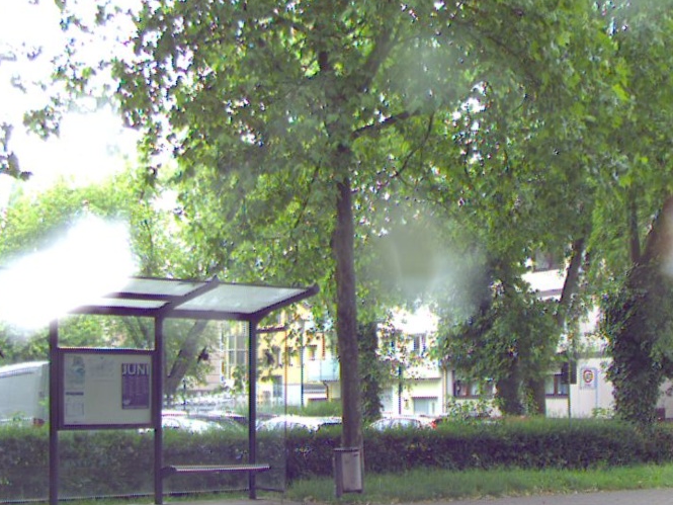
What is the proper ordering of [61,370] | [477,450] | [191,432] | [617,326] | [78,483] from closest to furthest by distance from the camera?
[61,370]
[78,483]
[191,432]
[477,450]
[617,326]

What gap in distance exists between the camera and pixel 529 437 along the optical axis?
65.5 ft

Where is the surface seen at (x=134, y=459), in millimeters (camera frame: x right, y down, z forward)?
(-3224, 3165, 15441)

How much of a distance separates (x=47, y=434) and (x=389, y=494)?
4.73 metres

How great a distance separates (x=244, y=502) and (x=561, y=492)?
4.76 m

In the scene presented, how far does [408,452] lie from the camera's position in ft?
60.5

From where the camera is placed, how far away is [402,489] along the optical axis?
13886 mm

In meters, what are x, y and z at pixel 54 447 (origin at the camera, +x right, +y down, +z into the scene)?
(-4.25, 2.81, 14.49)

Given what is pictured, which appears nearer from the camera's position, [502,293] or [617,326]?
[617,326]

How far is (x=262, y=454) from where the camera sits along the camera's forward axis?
16.5m

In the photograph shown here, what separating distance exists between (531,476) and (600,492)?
4.97 feet

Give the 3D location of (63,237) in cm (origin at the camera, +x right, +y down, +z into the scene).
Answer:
(-1143, -62, 4114)

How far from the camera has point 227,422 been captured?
1667cm

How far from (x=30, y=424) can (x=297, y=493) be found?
4.11m

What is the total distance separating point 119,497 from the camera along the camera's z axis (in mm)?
12750

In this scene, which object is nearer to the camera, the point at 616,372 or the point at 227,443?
the point at 227,443

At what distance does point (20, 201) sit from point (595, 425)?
87.2ft

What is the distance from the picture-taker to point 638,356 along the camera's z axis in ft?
72.7

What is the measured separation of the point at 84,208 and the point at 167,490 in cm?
2740

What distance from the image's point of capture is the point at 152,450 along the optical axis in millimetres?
13150

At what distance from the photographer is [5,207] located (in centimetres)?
4659

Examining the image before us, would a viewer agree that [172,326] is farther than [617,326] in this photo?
Yes

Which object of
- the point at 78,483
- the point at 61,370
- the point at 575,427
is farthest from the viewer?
the point at 575,427
